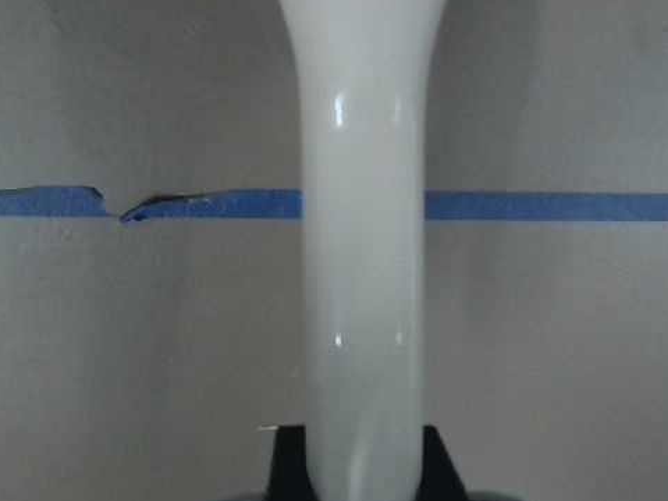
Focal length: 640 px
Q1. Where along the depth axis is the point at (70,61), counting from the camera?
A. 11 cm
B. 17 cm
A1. B. 17 cm

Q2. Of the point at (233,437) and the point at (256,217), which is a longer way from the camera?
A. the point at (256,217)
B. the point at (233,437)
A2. B. the point at (233,437)

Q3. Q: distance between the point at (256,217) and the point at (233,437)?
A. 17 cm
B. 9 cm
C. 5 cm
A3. B. 9 cm

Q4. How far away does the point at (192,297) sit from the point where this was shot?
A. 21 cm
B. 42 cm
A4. A. 21 cm

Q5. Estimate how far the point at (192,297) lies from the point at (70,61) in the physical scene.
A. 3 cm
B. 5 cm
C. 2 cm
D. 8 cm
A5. D. 8 cm

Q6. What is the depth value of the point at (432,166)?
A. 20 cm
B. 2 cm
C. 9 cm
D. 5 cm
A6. A. 20 cm

